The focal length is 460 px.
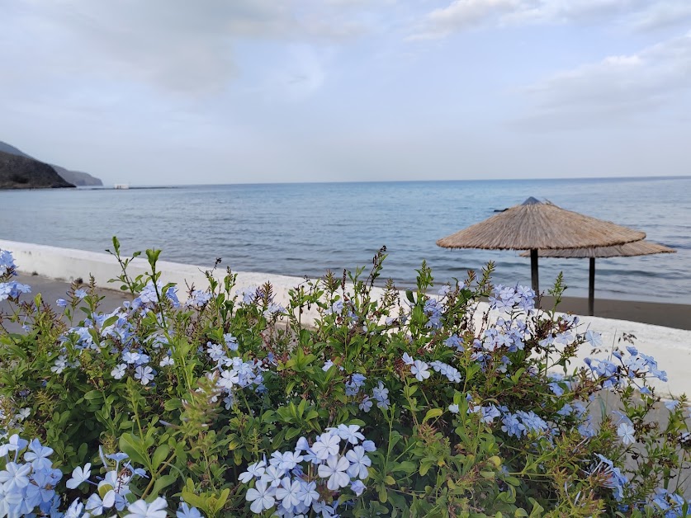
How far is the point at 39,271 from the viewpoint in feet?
23.7

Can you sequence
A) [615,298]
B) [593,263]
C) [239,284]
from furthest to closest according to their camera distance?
[615,298] > [593,263] > [239,284]

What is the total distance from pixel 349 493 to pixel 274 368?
0.51 m

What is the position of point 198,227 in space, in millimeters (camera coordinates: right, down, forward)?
(-9946, -2151, 30828)

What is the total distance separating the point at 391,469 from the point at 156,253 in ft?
2.89

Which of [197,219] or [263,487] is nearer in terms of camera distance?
[263,487]

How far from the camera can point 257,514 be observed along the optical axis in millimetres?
938

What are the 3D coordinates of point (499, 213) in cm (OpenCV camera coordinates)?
(231, -69, 684)

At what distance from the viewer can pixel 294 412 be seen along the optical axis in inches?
41.8

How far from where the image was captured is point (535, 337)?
1.49m

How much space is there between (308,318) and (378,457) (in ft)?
12.4

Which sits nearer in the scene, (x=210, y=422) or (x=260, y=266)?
(x=210, y=422)

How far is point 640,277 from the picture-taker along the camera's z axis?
1455 centimetres

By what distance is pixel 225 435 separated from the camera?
3.74ft

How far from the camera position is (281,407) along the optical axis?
3.66ft

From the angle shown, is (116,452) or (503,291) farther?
(503,291)

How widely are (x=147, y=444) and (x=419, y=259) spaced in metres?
17.7

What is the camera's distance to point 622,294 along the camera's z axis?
12727 millimetres

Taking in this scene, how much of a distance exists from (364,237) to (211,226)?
11395 mm

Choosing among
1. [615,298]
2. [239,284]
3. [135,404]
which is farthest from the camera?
[615,298]

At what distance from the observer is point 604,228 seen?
6168 millimetres

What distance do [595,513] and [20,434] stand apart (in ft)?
4.55

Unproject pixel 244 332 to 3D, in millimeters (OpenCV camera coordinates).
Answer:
(-351, 258, 1588)
